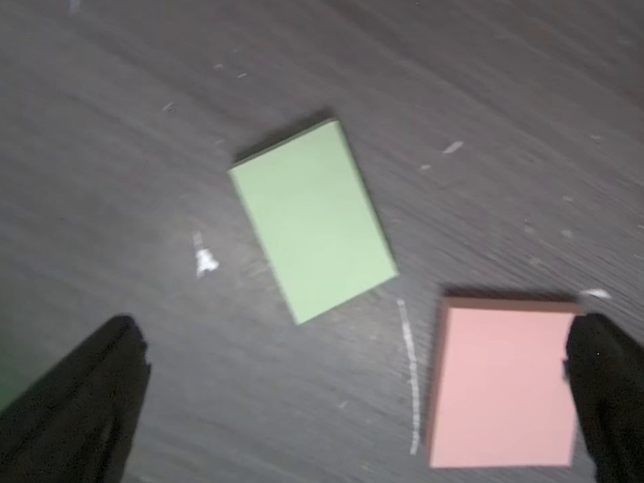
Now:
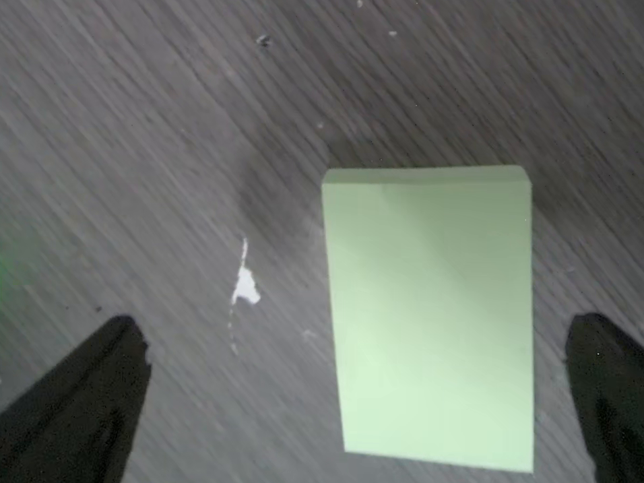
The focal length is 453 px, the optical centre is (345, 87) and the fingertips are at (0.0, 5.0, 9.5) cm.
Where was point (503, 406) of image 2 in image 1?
[365, 243]
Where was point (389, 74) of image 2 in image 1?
[248, 97]
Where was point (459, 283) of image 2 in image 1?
[322, 189]
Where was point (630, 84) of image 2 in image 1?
[365, 56]
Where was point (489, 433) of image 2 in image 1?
[367, 266]
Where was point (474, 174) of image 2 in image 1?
[311, 131]
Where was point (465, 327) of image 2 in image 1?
[333, 212]
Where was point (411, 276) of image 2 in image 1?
[297, 199]
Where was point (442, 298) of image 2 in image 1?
[317, 203]
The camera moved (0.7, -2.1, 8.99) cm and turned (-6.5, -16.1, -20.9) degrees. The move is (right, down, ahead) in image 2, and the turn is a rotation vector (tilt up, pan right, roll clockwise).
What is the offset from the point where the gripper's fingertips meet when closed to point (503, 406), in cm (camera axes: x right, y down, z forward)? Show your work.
Same point in image 1: (365, 243)
Lens distortion: small
With the camera's turn undone = (365, 243) rotated by (6.5, 16.1, 20.9) degrees = (442, 213)
Shift in y = 213 - 406 = -193 px
Pixels from centre = 213 - 87 = 126 px
Depth = (focal length · move down - pixels from centre · move ahead) / shift = (453 · (-2.1) - 126 · 8.99) / (-193) = (-951.3 - 1132.74) / (-193) = -2084.04 / (-193) = 10.8 cm
Right of the camera ≈ 3.8 cm
Down from the camera ≈ 7.1 cm
Offset = (right, down, depth) - fingertips = (3.8, 7.1, 10.8) - (0.0, 5.0, 9.5) = (3.8, 2.1, 1.3) cm
Between the fingers? no
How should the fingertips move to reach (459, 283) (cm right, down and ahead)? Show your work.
Same point in image 1: (322, 189)
Lens distortion: small
With the camera's turn undone = (322, 189) rotated by (6.5, 16.1, 20.9) degrees = (422, 146)
Shift in y = 146 - 283 = -137 px
Pixels from centre = 146 - 87 = 59 px
Depth = (focal length · move down - pixels from centre · move ahead) / shift = (453 · (-2.1) - 59 · 8.99) / (-137) = (-951.3 - 530.41) / (-137) = -1481.71 / (-137) = 10.8 cm
Right of the camera ≈ 2.7 cm
Down from the camera ≈ 4.4 cm
Offset = (right, down, depth) - fingertips = (2.7, 4.4, 10.8) - (0.0, 5.0, 9.5) = (2.7, -0.6, 1.3) cm
Between the fingers? maybe
